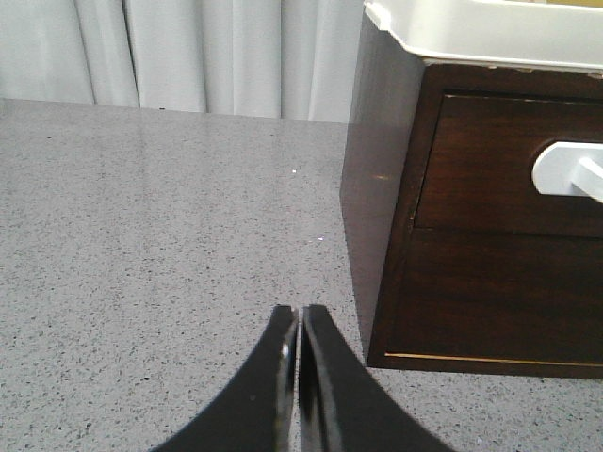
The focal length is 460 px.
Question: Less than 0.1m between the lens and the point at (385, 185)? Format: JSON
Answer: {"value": false}

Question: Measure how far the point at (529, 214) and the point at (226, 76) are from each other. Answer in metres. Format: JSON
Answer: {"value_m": 0.557}

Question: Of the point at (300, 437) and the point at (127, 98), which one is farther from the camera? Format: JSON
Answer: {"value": "point at (127, 98)"}

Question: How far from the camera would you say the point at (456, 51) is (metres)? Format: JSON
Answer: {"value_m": 0.223}

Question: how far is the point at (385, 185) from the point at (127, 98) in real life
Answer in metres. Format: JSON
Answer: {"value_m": 0.585}

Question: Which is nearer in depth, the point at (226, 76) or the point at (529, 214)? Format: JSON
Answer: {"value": "point at (529, 214)"}

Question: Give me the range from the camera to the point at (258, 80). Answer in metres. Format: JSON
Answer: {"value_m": 0.716}

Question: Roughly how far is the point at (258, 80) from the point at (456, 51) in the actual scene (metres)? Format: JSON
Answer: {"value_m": 0.527}

